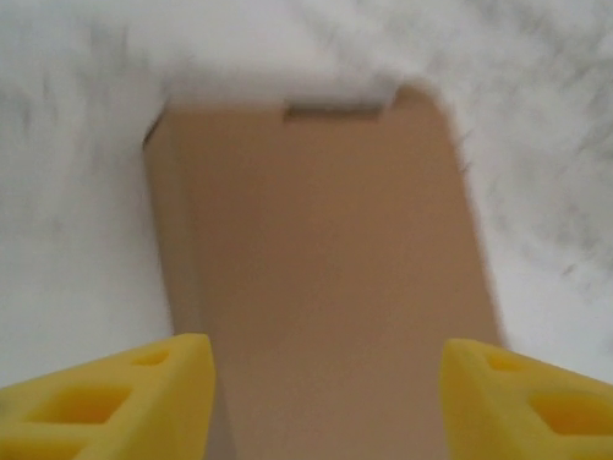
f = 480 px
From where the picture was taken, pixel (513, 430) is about 0.061 meters away.
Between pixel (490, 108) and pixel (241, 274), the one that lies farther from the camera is pixel (490, 108).
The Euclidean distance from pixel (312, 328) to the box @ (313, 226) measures 0.043 meters.
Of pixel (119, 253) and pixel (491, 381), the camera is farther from pixel (119, 253).
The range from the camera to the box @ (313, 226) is 0.207 meters.
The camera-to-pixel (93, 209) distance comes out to 0.214 meters.
